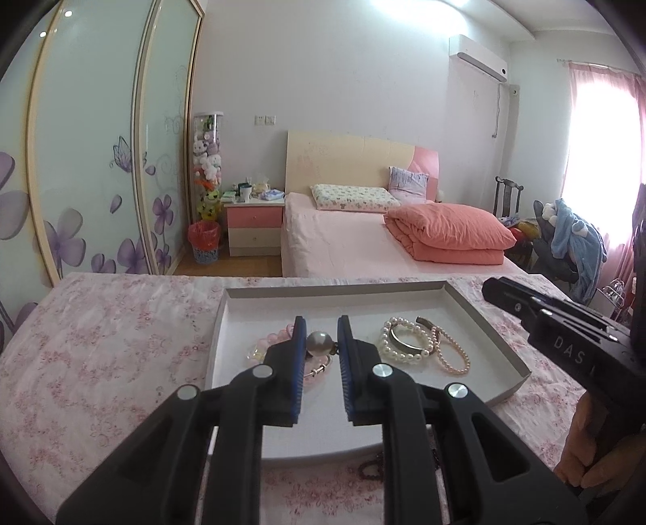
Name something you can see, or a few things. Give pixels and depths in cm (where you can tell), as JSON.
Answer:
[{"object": "grey pearl", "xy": [319, 342], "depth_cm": 11.9}, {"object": "white pearl bracelet", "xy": [404, 343]}, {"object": "white tray", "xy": [335, 288], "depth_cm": 32.3}, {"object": "pink bead bracelet", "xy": [275, 341]}]

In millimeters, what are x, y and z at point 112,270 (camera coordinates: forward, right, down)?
(897, -1031, 34)

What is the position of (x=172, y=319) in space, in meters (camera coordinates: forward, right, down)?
(0.275, -0.194, 0.072)

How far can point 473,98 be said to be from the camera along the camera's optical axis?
192.8 cm

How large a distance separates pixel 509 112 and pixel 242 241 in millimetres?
3471

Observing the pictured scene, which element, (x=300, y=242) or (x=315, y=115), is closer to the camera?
(x=300, y=242)

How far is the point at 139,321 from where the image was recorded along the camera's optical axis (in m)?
0.257

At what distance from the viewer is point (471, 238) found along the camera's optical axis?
1124 mm

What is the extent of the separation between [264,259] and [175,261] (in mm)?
733

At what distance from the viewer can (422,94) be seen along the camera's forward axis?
6.163 ft

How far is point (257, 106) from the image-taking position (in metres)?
1.741

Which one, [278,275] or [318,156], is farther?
[318,156]

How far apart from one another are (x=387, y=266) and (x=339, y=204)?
77.8 cm

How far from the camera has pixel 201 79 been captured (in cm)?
150.1

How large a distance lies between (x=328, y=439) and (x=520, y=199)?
316.8 cm

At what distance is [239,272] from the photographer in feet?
5.748

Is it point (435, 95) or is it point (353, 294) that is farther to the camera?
point (435, 95)

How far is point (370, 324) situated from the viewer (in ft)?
0.996
